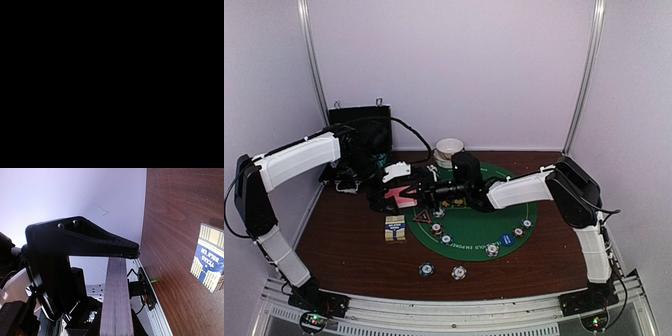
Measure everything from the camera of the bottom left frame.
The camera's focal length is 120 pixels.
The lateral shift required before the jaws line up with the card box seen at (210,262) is 0.143 m right.
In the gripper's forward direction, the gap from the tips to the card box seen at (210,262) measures 0.056 m.
